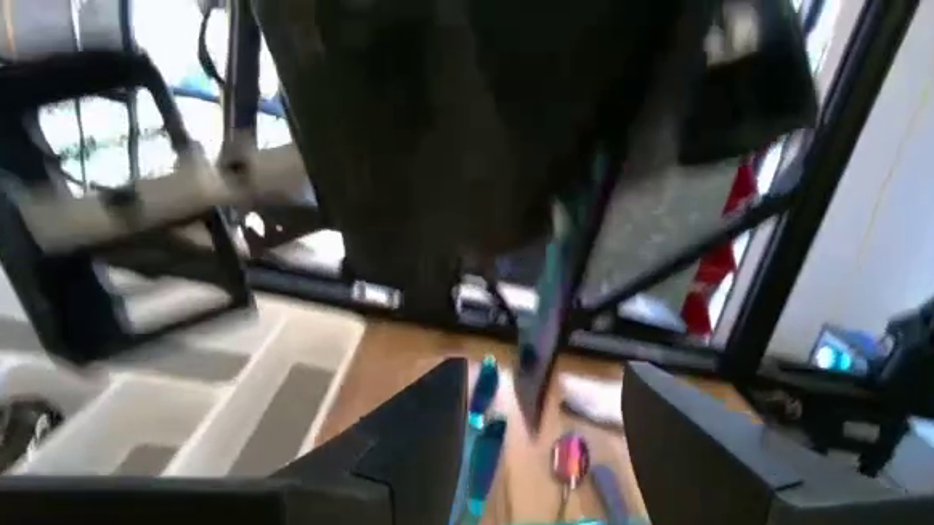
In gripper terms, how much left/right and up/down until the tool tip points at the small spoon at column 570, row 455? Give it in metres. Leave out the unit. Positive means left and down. (-0.043, +0.193)
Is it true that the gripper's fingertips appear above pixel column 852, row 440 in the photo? yes
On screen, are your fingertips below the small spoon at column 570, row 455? no
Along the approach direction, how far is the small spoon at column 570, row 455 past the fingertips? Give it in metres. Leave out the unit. 0.232
